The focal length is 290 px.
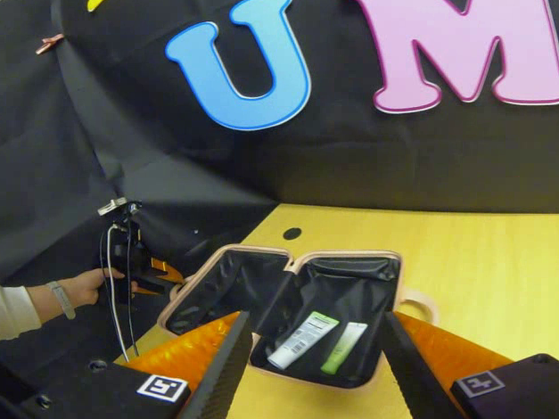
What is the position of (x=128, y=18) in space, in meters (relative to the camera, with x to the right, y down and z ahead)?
(-0.414, -0.544, 0.499)

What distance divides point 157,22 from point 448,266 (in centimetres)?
90.2

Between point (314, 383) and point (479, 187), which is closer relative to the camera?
point (314, 383)

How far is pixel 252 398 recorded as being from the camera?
0.394 metres

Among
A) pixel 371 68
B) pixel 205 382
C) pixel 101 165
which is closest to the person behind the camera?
pixel 205 382

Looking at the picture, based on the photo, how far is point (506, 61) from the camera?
0.279m

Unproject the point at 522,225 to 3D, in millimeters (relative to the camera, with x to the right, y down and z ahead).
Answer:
(548, 52, 473)

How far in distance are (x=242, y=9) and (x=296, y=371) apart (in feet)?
2.415

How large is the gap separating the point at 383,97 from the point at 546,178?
395mm

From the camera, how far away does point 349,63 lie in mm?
428

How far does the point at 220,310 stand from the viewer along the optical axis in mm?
564

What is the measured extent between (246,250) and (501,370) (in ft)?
2.069

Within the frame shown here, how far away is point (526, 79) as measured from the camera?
28.0 cm

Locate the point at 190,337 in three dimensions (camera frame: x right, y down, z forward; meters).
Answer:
(-0.045, 0.072, 0.123)

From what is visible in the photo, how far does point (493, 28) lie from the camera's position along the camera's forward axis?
0.254 meters

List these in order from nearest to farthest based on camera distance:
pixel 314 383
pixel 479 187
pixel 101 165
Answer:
pixel 314 383
pixel 479 187
pixel 101 165

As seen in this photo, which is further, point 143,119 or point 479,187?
point 143,119

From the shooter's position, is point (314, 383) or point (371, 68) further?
point (371, 68)

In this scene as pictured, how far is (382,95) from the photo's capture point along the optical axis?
444mm

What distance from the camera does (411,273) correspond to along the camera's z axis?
525mm

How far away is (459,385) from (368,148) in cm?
54.8

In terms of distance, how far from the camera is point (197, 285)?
0.597 metres

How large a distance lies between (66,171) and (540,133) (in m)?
1.111
